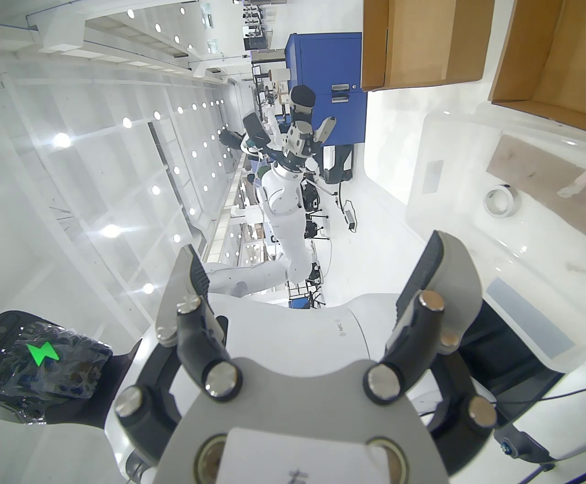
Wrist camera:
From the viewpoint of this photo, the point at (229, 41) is 5.19m away.
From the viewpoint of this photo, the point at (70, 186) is 2.86m away.
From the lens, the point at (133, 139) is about 4.04m away.
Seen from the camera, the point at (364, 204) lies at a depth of 2.28m.
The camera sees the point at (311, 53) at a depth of 1.13m.
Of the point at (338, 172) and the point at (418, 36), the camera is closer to the point at (418, 36).
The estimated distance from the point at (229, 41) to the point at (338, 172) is 5.41m.
